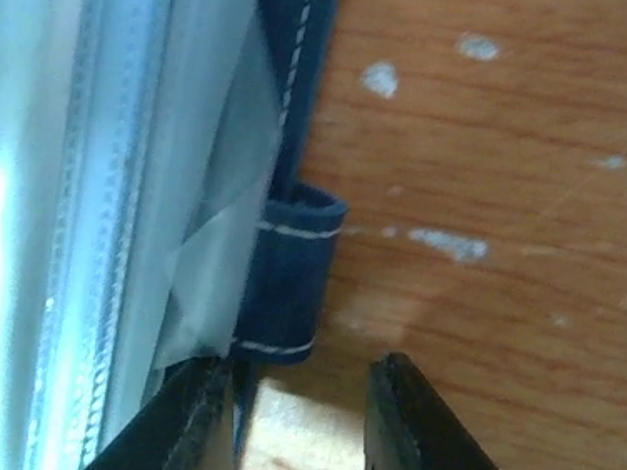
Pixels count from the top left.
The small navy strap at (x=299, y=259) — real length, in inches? Roughly 1.1 in at its longest.
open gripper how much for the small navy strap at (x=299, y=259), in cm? Something like 1.1 cm.
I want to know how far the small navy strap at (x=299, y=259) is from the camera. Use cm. Maybe 9.3 cm.
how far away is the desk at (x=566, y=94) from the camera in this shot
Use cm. The desk at (x=566, y=94) sits about 8.4 cm away.
